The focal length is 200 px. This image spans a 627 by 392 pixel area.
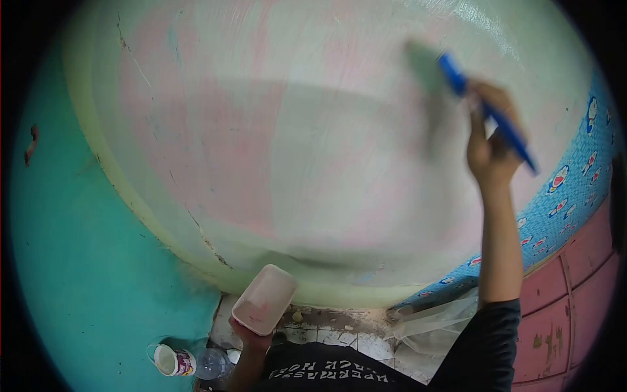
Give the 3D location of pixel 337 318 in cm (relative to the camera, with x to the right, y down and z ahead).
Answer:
(14.7, 88.6, 135.9)

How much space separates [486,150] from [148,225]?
103.2 centimetres

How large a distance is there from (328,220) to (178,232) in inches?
28.92

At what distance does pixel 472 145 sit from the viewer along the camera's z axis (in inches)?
6.11

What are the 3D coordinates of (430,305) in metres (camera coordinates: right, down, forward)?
(0.984, 0.893, 1.401)

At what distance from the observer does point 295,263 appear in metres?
0.726

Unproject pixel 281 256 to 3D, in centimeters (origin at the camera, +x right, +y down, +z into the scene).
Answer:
(-13.2, 19.2, 69.9)

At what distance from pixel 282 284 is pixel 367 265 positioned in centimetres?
32.6

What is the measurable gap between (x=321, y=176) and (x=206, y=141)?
0.228m

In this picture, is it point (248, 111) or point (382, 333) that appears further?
point (382, 333)

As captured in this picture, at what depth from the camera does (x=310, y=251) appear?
62.9 cm

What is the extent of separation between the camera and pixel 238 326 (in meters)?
0.404

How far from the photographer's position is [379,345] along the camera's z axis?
47.96 inches

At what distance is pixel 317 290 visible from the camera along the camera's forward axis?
992mm

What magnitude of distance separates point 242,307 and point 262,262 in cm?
28.7

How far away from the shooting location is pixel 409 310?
1.164 meters

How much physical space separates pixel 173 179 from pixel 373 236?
1.796ft

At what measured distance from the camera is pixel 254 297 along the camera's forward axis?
0.501 meters

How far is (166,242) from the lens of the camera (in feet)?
2.481
